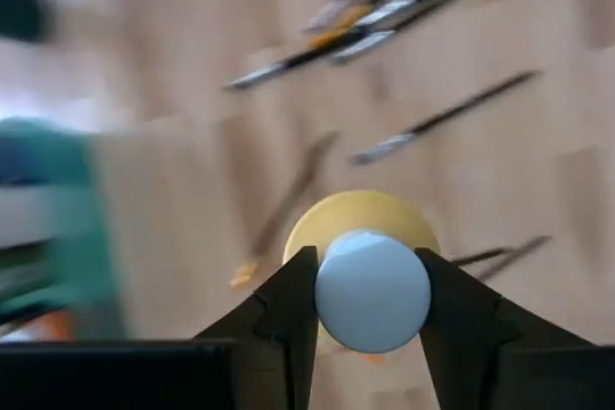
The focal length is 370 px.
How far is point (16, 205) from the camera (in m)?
0.293
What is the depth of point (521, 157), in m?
0.289
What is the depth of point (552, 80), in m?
0.280
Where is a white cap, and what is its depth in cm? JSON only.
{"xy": [371, 284], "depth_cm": 8.5}
